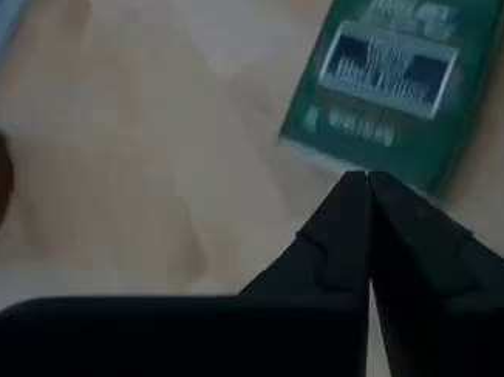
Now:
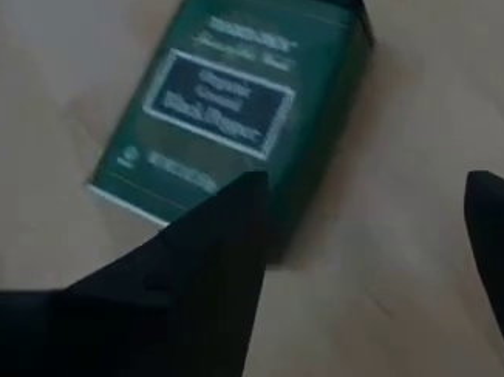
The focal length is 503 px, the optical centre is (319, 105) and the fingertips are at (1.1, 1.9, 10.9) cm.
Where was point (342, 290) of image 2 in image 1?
[497, 224]
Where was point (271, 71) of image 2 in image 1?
[433, 38]
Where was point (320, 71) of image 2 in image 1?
[479, 36]
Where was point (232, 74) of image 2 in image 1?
[397, 42]
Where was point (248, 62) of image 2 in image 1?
[411, 31]
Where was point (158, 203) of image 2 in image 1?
[345, 152]
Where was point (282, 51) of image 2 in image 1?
[442, 21]
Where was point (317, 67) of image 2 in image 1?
[476, 33]
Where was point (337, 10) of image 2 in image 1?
out of view
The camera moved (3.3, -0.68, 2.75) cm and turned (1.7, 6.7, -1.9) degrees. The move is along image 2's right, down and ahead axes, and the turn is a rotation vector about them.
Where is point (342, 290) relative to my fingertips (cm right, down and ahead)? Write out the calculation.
Match in image 1: (497, 224)
Lens distortion: small
Corrected for the turn = (497, 224) rotated by (-1.7, -6.7, 1.9) degrees = (430, 240)
Parallax in x = 430 − 342 = 88 px
Pixels from centre = 430 − 319 = 111 px
Depth = (focal length × move right − pixels from centre × move ahead) ÷ parallax = (503 × 3.3 − 111 × 2.75) ÷ 88 = (1659.9 − 305.25) ÷ 88 = 1354.65 ÷ 88 = 15.4 cm
Right of the camera = (x − centre x) × depth ÷ focal length = (342 − 319) × 15.4 ÷ 503 = 0.7 cm
Down from the camera = (y − centre y) × depth ÷ focal length = (290 − 105) × 15.4 ÷ 503 = 5.7 cm
Offset = (right, down, depth) − fingertips = (0.7, 5.7, 15.4) − (1.1, 1.9, 10.9) = (-0.4, 3.8, 4.5) cm
Is that point where the fingertips would close? no
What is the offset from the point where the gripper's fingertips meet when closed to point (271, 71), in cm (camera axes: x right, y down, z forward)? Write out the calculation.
Match in image 1: (433, 38)
Lens distortion: small
Corrected for the turn = (433, 38) rotated by (-1.7, -6.7, 1.9) degrees = (374, 57)
Parallax in x = 374 − 271 = 103 px
Pixels from centre = 374 − 319 = 55 px
Depth = (focal length × move right − pixels from centre × move ahead) ÷ parallax = (503 × 3.3 − 55 × 2.75) ÷ 103 = (1659.9 − 151.25) ÷ 103 = 1508.65 ÷ 103 = 14.6 cm
Right of the camera = (x − centre x) × depth ÷ focal length = (271 − 319) × 14.6 ÷ 503 = -1.4 cm
Down from the camera = (y − centre y) × depth ÷ focal length = (71 − 105) × 14.6 ÷ 503 = -1.0 cm
Offset = (right, down, depth) − fingertips = (-1.4, -1.0, 14.6) − (1.1, 1.9, 10.9) = (-2.5, -2.9, 3.7) cm
Is that point where the fingertips would close? no
